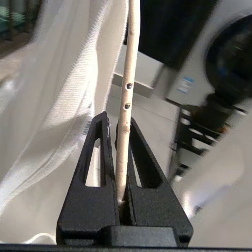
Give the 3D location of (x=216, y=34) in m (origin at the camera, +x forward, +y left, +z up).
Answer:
(1.280, -0.469, 0.486)

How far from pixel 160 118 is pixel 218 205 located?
116.4 centimetres

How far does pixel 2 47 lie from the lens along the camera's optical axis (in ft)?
2.902

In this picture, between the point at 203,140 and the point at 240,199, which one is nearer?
the point at 240,199

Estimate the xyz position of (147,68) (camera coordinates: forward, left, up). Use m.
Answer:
(1.489, -0.130, 0.365)

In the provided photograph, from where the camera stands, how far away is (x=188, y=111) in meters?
0.705

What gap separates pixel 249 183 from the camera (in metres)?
0.279

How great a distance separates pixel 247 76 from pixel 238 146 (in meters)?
0.265

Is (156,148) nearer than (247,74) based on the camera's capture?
No

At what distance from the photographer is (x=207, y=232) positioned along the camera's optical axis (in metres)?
0.314

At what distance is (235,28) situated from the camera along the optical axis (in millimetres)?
1239

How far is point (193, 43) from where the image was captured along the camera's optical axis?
4.421 ft

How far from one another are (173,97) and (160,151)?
509 millimetres

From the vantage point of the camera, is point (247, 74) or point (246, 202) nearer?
point (246, 202)

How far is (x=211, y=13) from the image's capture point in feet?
4.040

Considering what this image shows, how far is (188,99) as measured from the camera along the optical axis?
5.151 ft

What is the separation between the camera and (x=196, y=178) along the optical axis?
41.1 cm

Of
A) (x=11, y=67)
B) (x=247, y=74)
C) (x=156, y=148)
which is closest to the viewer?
(x=247, y=74)

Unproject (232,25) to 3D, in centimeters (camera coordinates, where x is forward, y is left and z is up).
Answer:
(123.2, -53.0, 50.9)

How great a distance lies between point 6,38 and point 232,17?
1.090m

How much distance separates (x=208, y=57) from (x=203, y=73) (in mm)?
99

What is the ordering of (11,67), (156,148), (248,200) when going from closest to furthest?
(248,200)
(11,67)
(156,148)

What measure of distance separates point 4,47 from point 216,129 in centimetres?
86.3
